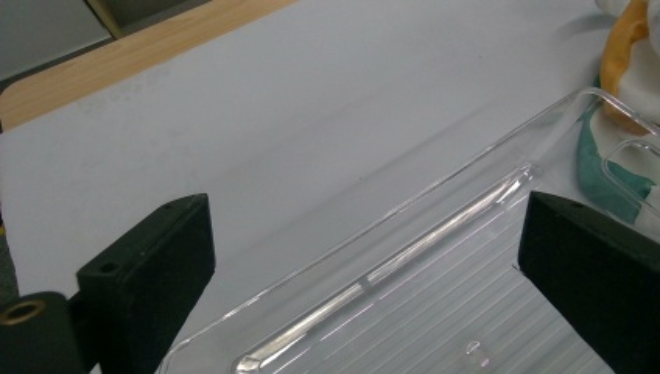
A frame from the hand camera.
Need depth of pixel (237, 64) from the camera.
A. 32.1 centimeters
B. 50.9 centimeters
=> A.
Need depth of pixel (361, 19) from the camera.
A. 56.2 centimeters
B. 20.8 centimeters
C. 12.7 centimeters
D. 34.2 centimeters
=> D.
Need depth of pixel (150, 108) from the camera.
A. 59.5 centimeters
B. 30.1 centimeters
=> B.
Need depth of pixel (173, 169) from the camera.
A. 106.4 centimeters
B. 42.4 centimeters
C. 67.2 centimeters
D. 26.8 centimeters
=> D.
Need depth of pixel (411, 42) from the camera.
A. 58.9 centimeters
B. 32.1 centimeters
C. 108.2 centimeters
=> B.
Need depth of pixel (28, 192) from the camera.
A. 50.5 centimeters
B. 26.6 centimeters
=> B.
